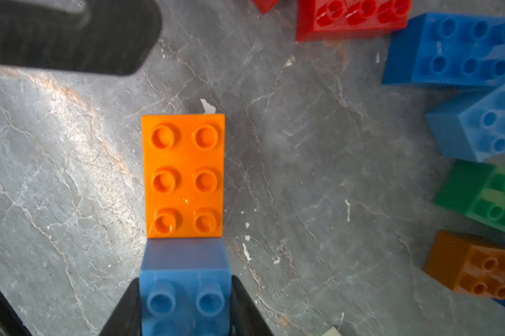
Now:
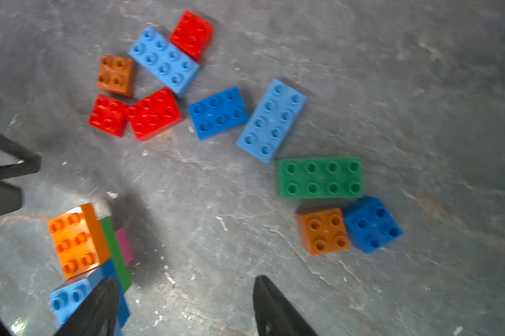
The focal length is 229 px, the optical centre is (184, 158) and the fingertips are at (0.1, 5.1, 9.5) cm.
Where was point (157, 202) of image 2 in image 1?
[274, 148]
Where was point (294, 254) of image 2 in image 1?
[408, 274]
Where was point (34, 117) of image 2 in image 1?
out of view
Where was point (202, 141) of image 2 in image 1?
[383, 85]
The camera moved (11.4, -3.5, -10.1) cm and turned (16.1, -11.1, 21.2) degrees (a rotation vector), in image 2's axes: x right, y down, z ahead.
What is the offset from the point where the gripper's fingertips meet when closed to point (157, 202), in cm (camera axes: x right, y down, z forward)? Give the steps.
Same point in image 1: (274, 148)
Lens distortion: small
With the camera's turn undone = (274, 148) rotated by (-16.1, 11.1, -21.2) degrees = (331, 169)
Parallax in x = 331 - 157 = 174 px
Pixels from centre = 331 - 184 = 147 px
Depth = (focal length * move right - pixels from centre * move ahead) / parallax = (229 * 11.4 - 147 * (-10.1)) / 174 = (2610.6 - (-1484.7)) / 174 = 4095.3 / 174 = 23.5 cm
Right of the camera ≈ -2.8 cm
Down from the camera ≈ 4.2 cm
Offset = (right, down, depth) - fingertips = (-2.8, 4.2, 23.5) - (0.1, 5.1, 9.5) = (-2.9, -0.9, 14.0) cm
Between the fingers? no
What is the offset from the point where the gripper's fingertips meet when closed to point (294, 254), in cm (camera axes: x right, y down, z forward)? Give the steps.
Same point in image 1: (408, 274)
Lens distortion: small
With the camera's turn undone = (408, 274) rotated by (-16.1, 11.1, -21.2) degrees = (636, 268)
Parallax in x = 636 - 294 = 342 px
Pixels from centre = 636 - 184 = 452 px
Depth = (focal length * move right - pixels from centre * move ahead) / parallax = (229 * 11.4 - 452 * (-10.1)) / 342 = (2610.6 - (-4565.2)) / 342 = 7175.8 / 342 = 21.0 cm
Right of the camera ≈ 10.1 cm
Down from the camera ≈ 8.3 cm
Offset = (right, down, depth) - fingertips = (10.1, 8.3, 21.0) - (0.1, 5.1, 9.5) = (10.0, 3.2, 11.5) cm
Between the fingers? no
